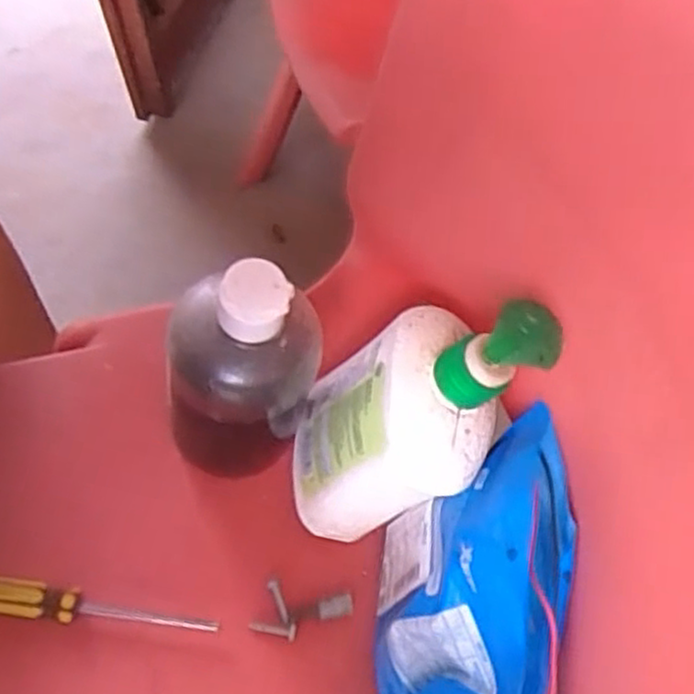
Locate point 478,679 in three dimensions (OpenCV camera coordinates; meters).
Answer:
(0.056, 0.141, 0.303)

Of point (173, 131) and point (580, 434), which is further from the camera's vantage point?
point (173, 131)

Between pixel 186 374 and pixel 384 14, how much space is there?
42.6 centimetres

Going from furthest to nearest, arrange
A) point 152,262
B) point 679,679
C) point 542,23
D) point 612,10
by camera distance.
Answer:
point 152,262, point 542,23, point 612,10, point 679,679

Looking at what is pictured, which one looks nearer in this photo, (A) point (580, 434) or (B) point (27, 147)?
(A) point (580, 434)

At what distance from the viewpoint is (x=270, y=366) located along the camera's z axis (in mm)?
328

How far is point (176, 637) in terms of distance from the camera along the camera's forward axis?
37.4 centimetres

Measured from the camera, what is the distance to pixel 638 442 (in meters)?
0.270

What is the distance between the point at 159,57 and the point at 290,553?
0.728 m

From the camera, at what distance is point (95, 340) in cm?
44.9

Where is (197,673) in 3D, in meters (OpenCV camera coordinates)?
(-0.076, 0.167, 0.366)

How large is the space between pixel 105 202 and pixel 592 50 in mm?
781

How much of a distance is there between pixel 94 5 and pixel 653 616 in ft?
3.676

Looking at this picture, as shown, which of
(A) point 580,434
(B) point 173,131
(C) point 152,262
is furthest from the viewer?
(B) point 173,131

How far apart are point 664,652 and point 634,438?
0.250ft

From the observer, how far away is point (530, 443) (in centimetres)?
33.1

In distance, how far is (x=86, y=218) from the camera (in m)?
0.916

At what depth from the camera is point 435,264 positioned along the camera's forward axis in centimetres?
38.3

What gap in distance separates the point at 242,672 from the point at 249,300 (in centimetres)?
19.8

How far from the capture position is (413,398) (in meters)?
0.325

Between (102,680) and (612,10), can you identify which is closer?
(612,10)

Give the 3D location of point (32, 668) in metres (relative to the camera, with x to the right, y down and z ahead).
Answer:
(-0.156, 0.160, 0.356)

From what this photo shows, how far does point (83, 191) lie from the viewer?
931 millimetres
